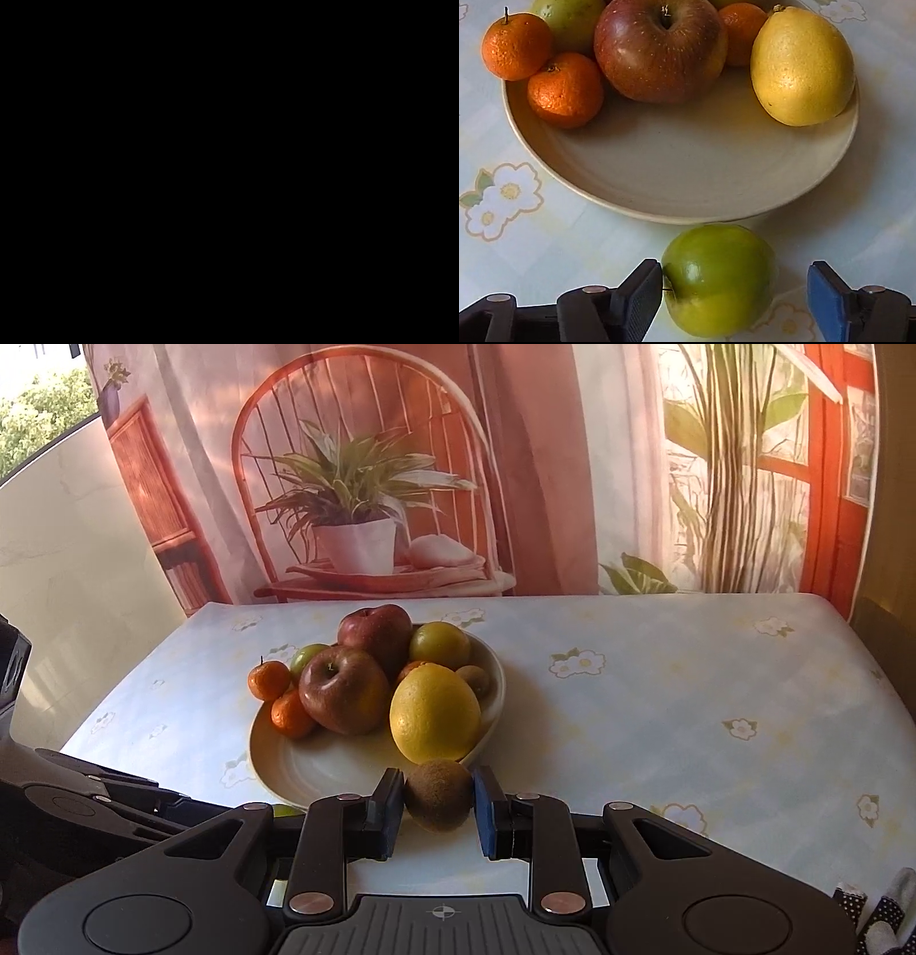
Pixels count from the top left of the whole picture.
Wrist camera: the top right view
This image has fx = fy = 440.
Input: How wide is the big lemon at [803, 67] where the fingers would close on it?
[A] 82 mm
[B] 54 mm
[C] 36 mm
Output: B
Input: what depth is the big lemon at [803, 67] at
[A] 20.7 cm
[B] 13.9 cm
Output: A
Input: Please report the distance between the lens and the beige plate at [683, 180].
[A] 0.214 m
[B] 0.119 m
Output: A
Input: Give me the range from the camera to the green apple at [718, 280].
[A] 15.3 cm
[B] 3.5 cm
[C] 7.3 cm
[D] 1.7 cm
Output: A
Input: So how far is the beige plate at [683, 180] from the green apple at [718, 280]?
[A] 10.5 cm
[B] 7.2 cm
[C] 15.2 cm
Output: B
